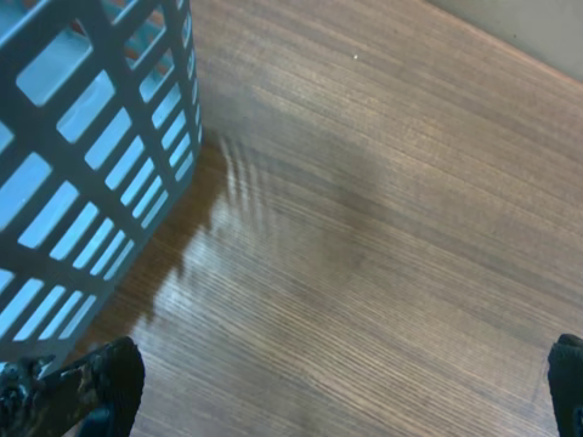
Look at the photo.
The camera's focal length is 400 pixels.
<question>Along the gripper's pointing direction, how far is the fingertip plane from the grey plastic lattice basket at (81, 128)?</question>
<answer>73 mm.</answer>
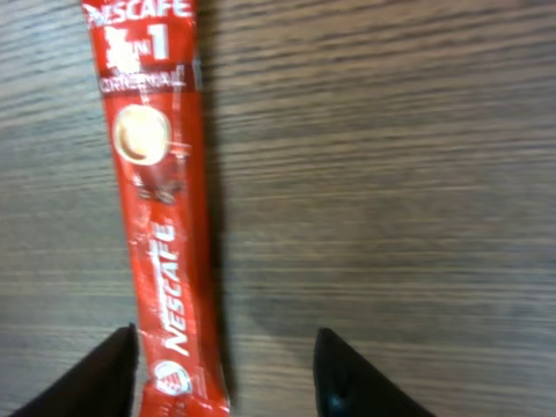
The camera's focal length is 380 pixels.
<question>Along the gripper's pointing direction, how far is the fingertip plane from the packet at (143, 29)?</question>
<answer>30 mm.</answer>
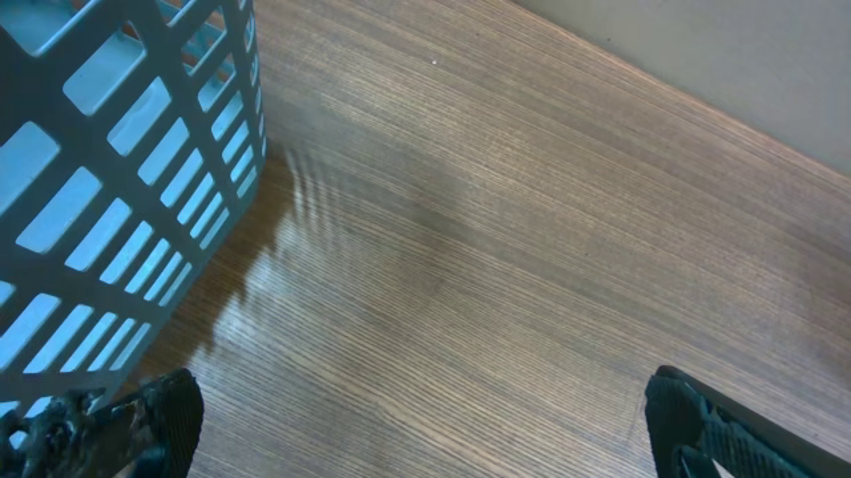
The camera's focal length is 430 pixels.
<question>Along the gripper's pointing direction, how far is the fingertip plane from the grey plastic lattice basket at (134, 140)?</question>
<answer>73 mm.</answer>
